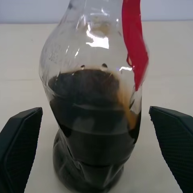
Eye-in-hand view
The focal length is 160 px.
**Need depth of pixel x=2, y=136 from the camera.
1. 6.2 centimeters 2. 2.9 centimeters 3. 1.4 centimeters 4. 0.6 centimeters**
1.

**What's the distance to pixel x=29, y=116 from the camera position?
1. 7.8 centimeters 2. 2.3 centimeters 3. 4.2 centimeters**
1.

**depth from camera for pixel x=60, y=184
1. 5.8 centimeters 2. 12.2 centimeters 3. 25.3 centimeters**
2.

